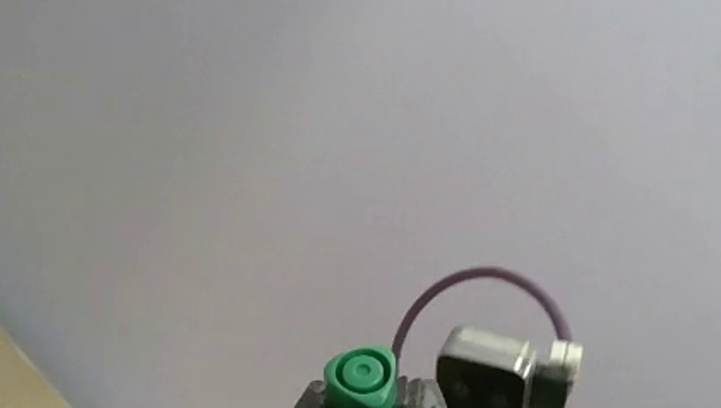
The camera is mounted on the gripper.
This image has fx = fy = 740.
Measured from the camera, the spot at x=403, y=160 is 78 centimetres away.
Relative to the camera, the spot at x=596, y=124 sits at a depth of 76 centimetres.
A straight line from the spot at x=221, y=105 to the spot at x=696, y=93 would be 50 centimetres long.
